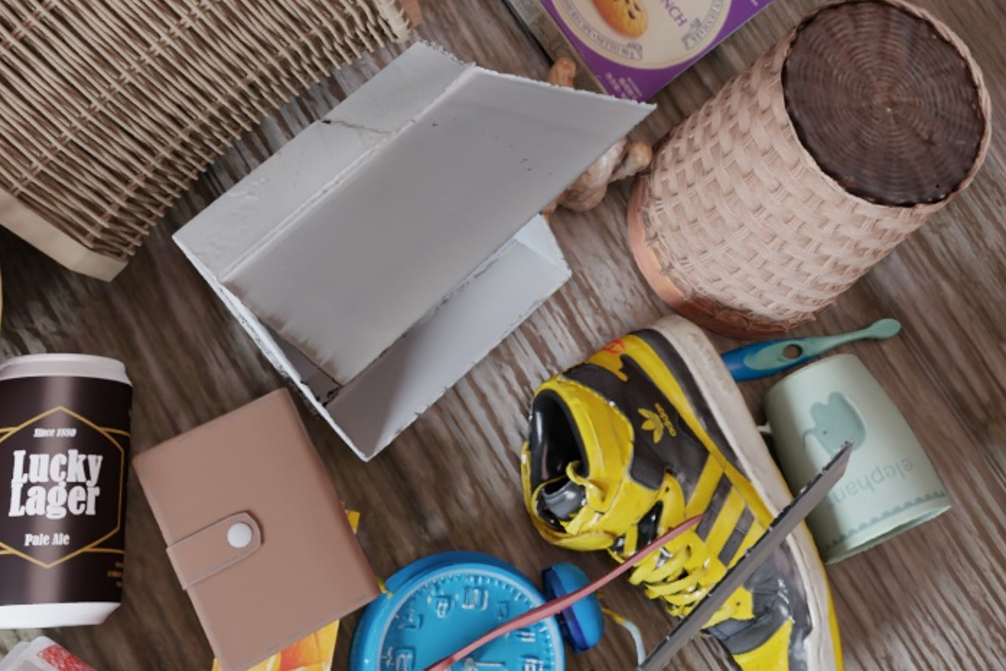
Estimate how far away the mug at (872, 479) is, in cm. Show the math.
Edges: (810, 362), (892, 537)
Actual span ≈ 11.5 cm
Apparent span = √((892 − 810)² + (537 − 362)²) = 193 px
Focal length ≈ 1320 px
Distance from the camera = focal length × actual span / apparent span = 1320 × 11.5 / 193 = 78.7 cm
